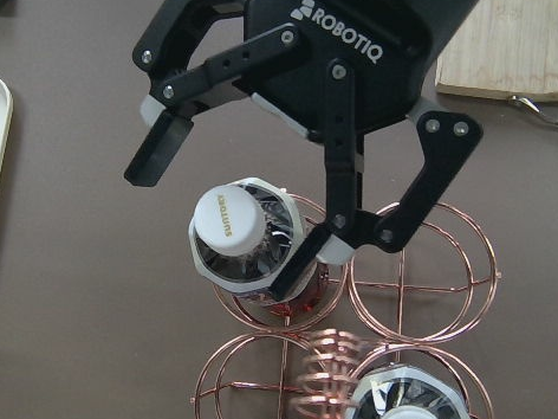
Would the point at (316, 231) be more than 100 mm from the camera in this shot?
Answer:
Yes
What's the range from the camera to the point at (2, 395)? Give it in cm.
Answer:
It's 44.6 cm away.
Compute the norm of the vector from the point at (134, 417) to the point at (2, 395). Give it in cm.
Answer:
About 11.5 cm, straight-line.
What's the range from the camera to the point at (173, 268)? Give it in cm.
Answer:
Roughly 46.3 cm.
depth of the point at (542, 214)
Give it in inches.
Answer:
Its depth is about 17.8 in.
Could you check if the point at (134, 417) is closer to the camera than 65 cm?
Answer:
Yes
